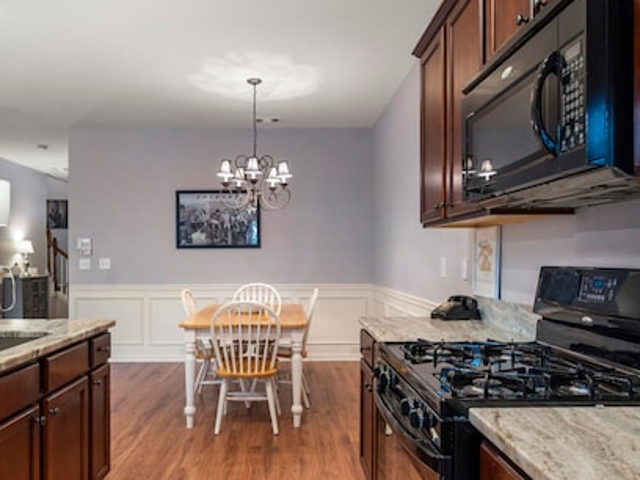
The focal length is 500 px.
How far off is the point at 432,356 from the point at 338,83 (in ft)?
10.4

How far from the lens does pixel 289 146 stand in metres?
5.65

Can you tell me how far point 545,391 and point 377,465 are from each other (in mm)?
968

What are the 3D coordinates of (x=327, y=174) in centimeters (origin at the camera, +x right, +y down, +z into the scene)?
(7, -73, 567)

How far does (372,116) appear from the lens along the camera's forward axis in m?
5.23

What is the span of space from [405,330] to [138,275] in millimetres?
4091

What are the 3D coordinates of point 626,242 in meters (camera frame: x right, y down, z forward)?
(0.91, 0.01, 1.52)

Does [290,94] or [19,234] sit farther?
[19,234]

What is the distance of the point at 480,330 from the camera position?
2.19 meters

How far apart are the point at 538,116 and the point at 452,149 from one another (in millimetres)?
853

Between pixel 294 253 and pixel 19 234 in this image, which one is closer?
pixel 294 253

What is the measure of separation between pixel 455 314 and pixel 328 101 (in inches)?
111

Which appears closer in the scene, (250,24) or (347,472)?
(347,472)

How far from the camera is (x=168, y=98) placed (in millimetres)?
4494

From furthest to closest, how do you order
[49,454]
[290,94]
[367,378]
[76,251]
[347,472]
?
[76,251]
[290,94]
[347,472]
[367,378]
[49,454]

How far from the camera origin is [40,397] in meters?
1.67

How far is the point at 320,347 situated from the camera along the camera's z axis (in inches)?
218

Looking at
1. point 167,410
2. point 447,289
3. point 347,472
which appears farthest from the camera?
point 167,410

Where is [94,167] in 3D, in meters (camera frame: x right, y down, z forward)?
(-2.53, -0.81, 5.47)

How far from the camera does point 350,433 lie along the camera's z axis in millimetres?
3219

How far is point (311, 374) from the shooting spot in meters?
4.90

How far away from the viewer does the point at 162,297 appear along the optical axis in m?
5.43

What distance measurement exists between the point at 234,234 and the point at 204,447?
291 cm
